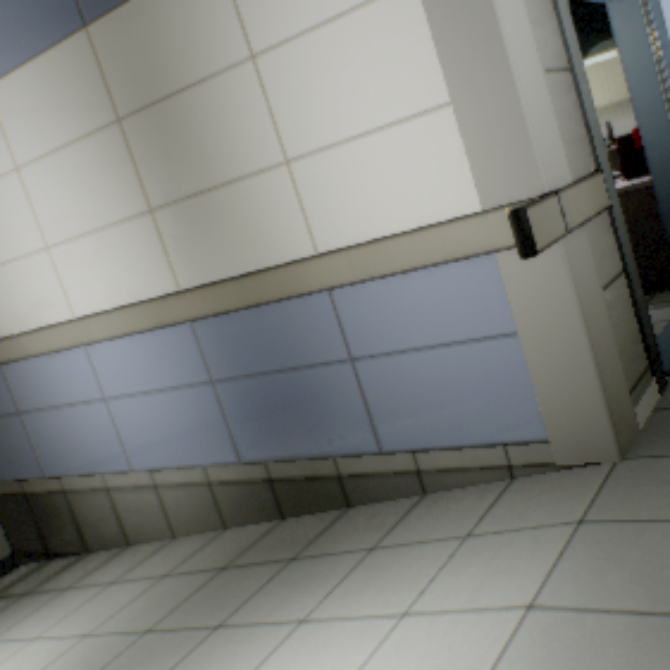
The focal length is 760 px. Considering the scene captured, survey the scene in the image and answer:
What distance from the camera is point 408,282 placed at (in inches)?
135

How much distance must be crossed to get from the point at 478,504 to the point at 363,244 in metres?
1.26

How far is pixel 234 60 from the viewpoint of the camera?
360 centimetres

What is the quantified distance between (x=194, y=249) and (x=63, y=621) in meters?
2.14

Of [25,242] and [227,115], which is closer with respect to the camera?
[227,115]

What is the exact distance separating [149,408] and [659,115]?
12.2 ft

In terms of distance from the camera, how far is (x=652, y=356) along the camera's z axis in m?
3.56

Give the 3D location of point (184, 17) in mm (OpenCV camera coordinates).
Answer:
(-697, -1531, 3686)

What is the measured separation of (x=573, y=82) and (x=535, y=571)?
7.06 ft

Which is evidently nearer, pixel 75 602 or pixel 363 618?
pixel 363 618

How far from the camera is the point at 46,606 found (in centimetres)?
486

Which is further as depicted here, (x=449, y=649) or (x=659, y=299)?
(x=659, y=299)

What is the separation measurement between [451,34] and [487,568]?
6.62 ft

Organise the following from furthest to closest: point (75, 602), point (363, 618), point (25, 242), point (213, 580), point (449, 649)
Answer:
point (25, 242) → point (75, 602) → point (213, 580) → point (363, 618) → point (449, 649)

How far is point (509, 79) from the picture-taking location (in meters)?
2.82

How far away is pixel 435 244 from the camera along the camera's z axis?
10.6 ft

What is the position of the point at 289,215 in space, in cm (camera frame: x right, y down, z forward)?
(-20, -59, 371)

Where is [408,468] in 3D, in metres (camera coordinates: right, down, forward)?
(0.39, 0.64, 3.76)

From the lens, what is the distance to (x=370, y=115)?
3262 millimetres

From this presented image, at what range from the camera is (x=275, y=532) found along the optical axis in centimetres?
424

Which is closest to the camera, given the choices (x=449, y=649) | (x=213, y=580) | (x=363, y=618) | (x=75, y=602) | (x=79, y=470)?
(x=449, y=649)

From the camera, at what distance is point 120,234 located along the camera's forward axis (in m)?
4.47

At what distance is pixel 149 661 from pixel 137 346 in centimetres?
192
